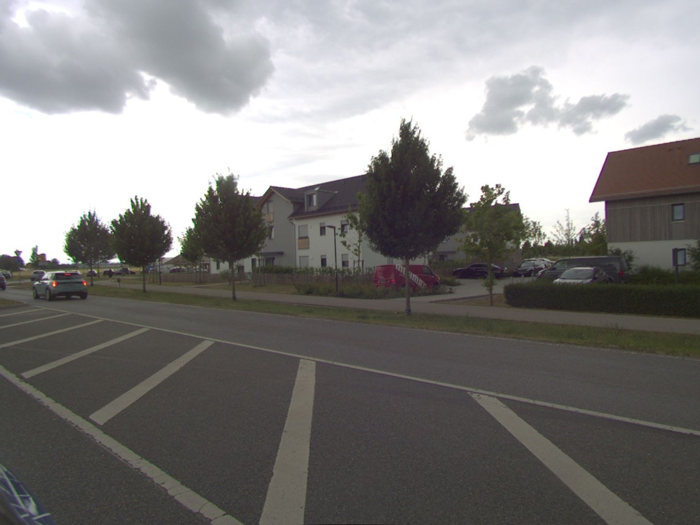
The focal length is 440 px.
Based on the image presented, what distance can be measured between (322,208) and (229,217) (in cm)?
1739

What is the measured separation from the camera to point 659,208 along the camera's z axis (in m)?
28.5

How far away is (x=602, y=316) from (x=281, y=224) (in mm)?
33044

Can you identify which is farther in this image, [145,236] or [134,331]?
[145,236]

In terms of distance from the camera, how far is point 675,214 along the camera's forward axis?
2814 centimetres

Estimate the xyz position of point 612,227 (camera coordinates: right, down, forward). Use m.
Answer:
(18.27, -2.38, 30.28)

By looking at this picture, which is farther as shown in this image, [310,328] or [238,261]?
[238,261]

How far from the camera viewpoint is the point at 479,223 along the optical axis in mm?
20543

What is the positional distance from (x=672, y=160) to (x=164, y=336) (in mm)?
34505

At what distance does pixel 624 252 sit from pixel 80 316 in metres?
31.9

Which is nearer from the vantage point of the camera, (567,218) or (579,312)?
(579,312)

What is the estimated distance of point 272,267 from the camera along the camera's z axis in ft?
138

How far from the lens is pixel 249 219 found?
23.6 m

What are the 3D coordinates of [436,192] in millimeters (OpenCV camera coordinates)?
(2989, -2343, 15058)

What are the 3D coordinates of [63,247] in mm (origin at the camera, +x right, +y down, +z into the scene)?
(-26125, -1305, 39894)

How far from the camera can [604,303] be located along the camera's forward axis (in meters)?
16.6

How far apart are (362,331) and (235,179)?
1649cm

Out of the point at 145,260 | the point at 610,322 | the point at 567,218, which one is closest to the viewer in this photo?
the point at 610,322

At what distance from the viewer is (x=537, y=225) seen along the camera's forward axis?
6797 centimetres

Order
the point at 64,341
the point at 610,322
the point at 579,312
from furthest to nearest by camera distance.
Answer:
the point at 579,312, the point at 610,322, the point at 64,341

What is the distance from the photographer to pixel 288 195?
4388 cm

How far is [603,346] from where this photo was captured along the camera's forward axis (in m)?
8.42

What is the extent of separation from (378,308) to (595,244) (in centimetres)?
2623
